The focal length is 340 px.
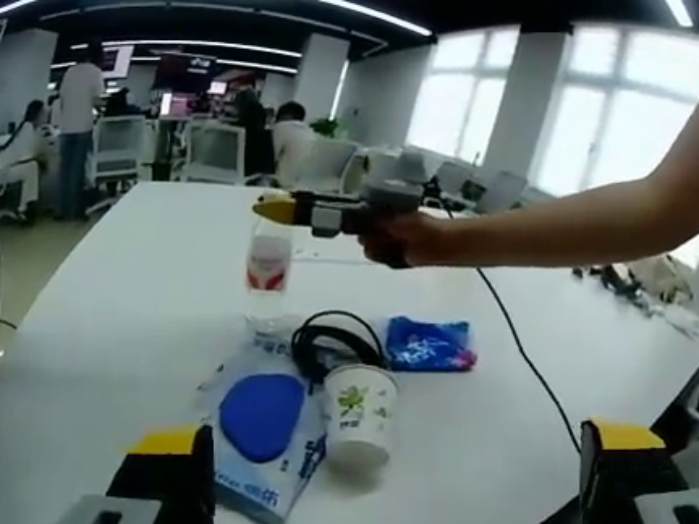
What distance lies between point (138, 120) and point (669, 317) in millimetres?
3628

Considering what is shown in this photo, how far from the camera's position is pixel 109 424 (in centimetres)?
23.7

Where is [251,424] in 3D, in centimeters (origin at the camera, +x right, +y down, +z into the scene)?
(-9.2, 14.4, 27.6)

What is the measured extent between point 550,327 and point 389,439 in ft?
1.70

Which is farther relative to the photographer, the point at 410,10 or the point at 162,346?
the point at 410,10

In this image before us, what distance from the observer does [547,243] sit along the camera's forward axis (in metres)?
0.32

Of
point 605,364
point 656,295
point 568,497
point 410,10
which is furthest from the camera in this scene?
point 410,10

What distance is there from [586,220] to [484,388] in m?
0.25

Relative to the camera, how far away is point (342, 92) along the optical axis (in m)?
6.46

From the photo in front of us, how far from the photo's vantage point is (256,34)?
5058 mm

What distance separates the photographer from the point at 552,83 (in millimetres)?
2428

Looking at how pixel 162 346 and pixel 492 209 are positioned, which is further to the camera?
pixel 492 209

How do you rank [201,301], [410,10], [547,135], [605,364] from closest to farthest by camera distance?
[201,301]
[605,364]
[547,135]
[410,10]

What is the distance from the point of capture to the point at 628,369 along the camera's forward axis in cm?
49.1

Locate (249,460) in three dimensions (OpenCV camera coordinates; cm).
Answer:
(-8.8, 16.4, 24.5)

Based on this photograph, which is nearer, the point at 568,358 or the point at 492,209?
the point at 568,358

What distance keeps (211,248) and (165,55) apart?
3134 mm

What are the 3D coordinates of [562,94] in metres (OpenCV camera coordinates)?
(1.838, -1.548, 2.362)

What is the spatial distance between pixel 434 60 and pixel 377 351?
484.6cm

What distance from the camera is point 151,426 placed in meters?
0.25

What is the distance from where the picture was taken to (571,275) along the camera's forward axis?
1002 millimetres

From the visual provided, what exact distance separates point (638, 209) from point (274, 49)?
21.772 feet

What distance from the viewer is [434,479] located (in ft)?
0.86
